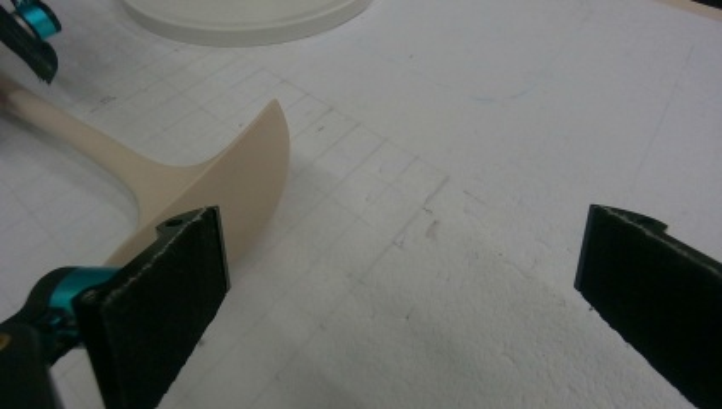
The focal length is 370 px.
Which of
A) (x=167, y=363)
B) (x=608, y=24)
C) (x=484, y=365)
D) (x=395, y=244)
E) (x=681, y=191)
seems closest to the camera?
(x=167, y=363)

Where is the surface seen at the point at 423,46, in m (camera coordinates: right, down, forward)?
(0.042, -0.107, 0.251)

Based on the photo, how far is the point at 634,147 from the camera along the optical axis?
201mm

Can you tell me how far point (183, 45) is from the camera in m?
0.247

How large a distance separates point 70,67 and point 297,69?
143mm

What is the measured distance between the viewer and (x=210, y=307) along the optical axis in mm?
85

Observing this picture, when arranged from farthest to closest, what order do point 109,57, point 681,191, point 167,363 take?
point 109,57 > point 681,191 > point 167,363

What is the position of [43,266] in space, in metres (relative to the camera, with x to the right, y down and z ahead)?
(-0.133, 0.026, 0.154)

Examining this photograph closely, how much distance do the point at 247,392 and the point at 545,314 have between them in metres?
0.117

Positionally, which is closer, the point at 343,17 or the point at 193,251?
the point at 193,251

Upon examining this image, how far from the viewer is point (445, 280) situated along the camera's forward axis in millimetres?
155

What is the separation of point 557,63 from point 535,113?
5.5 cm

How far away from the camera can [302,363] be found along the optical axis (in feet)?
0.442

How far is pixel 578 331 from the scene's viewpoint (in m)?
0.144

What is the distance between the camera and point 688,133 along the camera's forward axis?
0.208 metres

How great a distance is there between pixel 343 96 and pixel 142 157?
0.113 meters

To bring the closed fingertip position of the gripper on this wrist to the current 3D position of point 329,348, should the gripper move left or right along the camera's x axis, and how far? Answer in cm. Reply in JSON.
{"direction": "left", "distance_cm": 2.0}

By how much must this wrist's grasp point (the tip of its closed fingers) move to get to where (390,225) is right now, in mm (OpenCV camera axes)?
(5, 3, 57)

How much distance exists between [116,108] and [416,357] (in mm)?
208

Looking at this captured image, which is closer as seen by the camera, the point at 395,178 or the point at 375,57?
the point at 395,178

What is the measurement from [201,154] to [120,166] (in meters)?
0.039

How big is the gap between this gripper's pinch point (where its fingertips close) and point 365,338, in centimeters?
5.3

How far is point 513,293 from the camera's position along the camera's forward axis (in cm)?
15.2

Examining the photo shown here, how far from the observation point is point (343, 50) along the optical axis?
24.6 cm

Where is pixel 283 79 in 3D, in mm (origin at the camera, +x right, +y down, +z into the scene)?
(-47, -77, 227)

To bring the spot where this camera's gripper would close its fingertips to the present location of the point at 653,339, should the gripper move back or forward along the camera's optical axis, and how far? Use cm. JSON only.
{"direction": "back", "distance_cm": 3.8}

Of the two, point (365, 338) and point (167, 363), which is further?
point (365, 338)
